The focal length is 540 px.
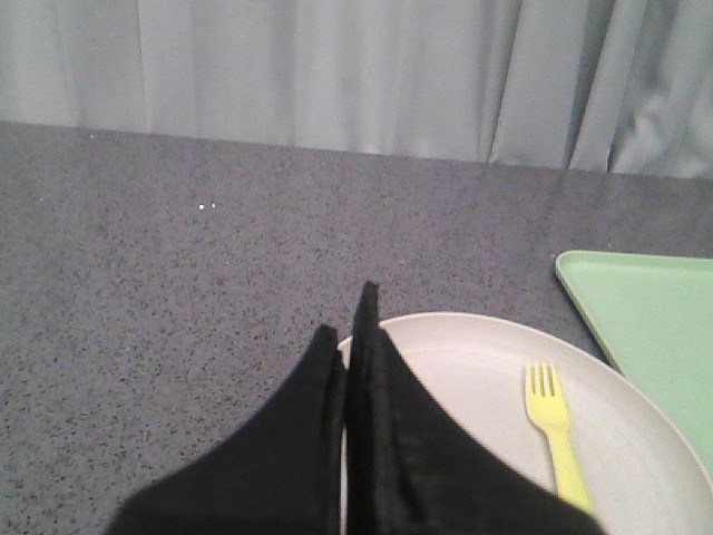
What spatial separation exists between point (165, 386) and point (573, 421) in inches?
10.31

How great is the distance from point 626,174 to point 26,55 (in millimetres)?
779

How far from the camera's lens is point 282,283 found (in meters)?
0.455

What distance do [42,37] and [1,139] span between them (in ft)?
0.420

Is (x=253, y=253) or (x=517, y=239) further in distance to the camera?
(x=517, y=239)

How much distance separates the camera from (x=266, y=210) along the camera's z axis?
1.841ft

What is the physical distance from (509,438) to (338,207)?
31.1 centimetres

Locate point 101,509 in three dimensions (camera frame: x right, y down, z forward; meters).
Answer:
(-0.128, 0.134, 0.276)

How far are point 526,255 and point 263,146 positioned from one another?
363mm

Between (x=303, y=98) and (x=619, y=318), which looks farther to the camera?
(x=303, y=98)

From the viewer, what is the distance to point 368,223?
0.561 metres

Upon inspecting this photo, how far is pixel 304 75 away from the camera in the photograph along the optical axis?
0.674m

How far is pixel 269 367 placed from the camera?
1.218 ft

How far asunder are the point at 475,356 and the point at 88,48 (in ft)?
1.855

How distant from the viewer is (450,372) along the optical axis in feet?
1.241

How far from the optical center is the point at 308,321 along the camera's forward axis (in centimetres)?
41.6

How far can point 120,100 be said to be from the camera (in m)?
0.680

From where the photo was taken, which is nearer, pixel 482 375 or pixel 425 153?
pixel 482 375

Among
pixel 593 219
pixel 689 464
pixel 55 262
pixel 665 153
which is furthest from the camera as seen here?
pixel 665 153

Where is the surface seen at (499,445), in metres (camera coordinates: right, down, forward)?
(0.087, 0.124, 0.336)

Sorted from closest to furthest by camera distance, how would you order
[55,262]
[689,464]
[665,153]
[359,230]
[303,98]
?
[689,464], [55,262], [359,230], [303,98], [665,153]

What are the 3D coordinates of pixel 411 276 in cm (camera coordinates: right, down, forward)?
(4.8, 3.0, 48.3)

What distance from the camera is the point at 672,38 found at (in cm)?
67.0
